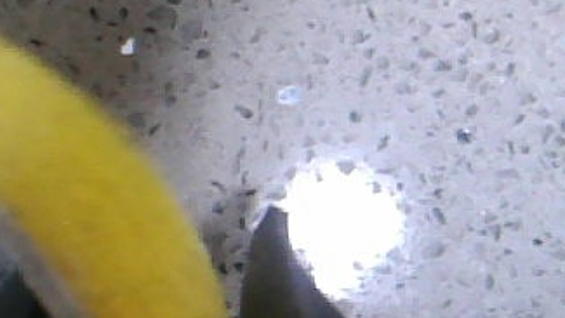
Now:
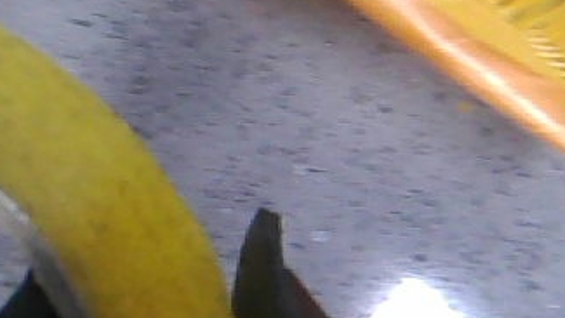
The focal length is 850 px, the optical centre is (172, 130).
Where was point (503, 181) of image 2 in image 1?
out of view
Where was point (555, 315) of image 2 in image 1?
out of view
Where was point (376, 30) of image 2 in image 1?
out of view
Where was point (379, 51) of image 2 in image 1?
out of view
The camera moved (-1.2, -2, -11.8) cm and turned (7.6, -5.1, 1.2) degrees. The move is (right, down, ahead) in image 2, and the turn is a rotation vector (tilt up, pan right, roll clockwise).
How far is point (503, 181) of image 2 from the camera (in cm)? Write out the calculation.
In image 1: out of view, so can't triangulate
Depth ≈ 25.4 cm
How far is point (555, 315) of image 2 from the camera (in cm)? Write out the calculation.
In image 1: out of view, so can't triangulate
Depth ≈ 24.8 cm
